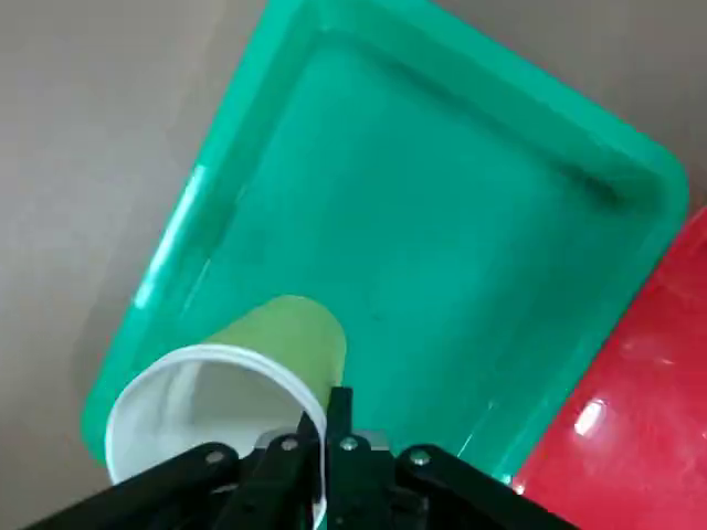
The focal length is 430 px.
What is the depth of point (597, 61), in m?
0.254
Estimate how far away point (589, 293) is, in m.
0.260
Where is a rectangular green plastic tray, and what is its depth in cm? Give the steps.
Pixel: (396, 173)
Edge pixels: (184, 193), (581, 374)
Apparent size = √((581 − 184)² + (374 − 193)²) = 436 px
Physical size ≈ 25.3 cm
Depth = focal length × physical size ÷ apparent size = 430 × 25.3 ÷ 436 = 25.0 cm
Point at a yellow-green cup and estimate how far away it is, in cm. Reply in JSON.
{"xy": [236, 387], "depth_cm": 17.5}
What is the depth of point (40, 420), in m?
0.288
